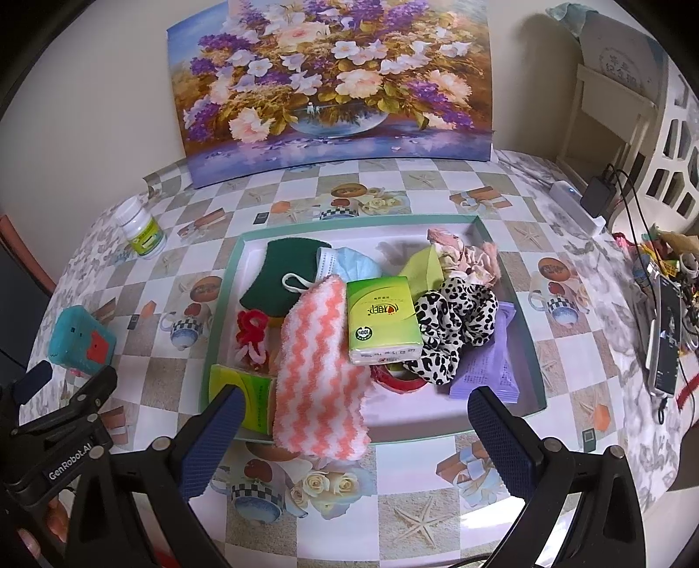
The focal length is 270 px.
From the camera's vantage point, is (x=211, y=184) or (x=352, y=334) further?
(x=211, y=184)

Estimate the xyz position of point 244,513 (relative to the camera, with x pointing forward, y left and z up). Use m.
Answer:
(0.169, 0.096, -0.179)

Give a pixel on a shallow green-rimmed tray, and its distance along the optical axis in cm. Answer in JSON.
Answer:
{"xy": [531, 349], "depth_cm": 20.0}

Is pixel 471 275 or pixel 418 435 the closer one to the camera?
pixel 418 435

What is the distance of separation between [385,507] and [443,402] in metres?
0.102

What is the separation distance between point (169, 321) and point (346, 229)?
0.250 meters

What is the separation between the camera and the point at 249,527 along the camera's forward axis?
0.531 ft

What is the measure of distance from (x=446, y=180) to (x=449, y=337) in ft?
0.959

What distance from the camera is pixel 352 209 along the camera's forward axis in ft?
1.152

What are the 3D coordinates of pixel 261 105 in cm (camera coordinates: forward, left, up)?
(35.2, 16.2, 35.5)

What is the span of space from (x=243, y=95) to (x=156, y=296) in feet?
1.214

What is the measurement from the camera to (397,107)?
1.184 feet

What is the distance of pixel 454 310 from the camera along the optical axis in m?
0.198

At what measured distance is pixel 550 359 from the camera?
0.717 feet

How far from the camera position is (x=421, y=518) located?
0.161 m

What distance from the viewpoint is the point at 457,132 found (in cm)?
38.2

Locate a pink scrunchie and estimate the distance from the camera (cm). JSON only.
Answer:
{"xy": [467, 258], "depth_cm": 25.8}

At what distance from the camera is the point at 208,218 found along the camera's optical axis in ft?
1.256

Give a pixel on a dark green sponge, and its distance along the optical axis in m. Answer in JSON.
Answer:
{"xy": [287, 267], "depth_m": 0.263}

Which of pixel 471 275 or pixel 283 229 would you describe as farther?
pixel 283 229

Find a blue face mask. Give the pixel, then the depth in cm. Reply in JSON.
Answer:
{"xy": [349, 264], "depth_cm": 25.2}

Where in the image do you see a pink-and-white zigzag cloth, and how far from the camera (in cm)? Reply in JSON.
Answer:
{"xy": [321, 371], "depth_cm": 17.6}

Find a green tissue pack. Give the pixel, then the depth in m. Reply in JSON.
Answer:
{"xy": [380, 319], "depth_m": 0.177}
